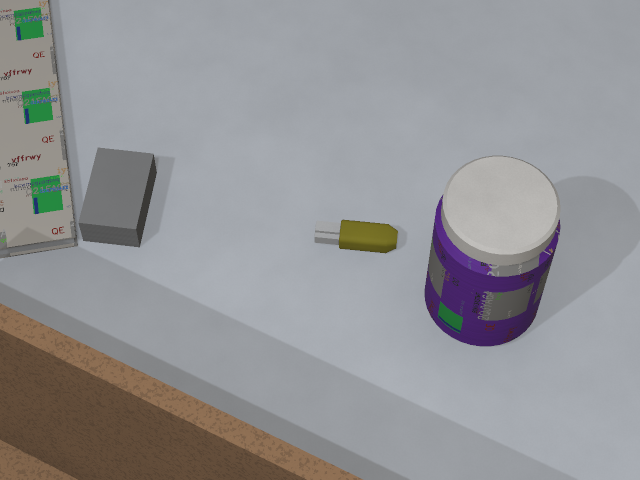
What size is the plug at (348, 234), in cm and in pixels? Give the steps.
Real span: about 4.8 cm
Edge pixels: (315, 231), (396, 239)
Apparent span = sqrt((396 - 315)^2 + (239 - 231)^2) = 81 px
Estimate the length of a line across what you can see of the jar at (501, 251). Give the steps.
Real span: about 6.5 cm
Edge pixels: (431, 242), (552, 259)
Apparent span = sqrt((552 - 431)^2 + (259 - 242)^2) = 122 px
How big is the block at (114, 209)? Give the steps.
Real span: about 5.9 cm
Edge pixels: (107, 243), (128, 151)
Apparent span = sqrt((128 - 107)^2 + (243 - 151)^2) = 94 px
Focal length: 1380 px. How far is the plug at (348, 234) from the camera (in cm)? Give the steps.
Distance from the camera = focal length * real span / apparent span = 1380 * 4.8 / 81 = 81.8 cm
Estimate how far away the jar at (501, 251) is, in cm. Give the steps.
Distance from the camera = focal length * real span / apparent span = 1380 * 6.5 / 122 = 73.5 cm
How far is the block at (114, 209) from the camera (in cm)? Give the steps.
Distance from the camera = focal length * real span / apparent span = 1380 * 5.9 / 94 = 86.6 cm
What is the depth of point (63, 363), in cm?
61.0
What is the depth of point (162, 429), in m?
0.617
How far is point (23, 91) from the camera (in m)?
0.881
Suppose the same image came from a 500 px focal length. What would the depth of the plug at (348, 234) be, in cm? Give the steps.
Distance from the camera = focal length * real span / apparent span = 500 * 4.8 / 81 = 29.6 cm
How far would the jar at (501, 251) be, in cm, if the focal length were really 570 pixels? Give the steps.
Distance from the camera = focal length * real span / apparent span = 570 * 6.5 / 122 = 30.4 cm
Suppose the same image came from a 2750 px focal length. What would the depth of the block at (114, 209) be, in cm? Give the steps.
Distance from the camera = focal length * real span / apparent span = 2750 * 5.9 / 94 = 172.6 cm
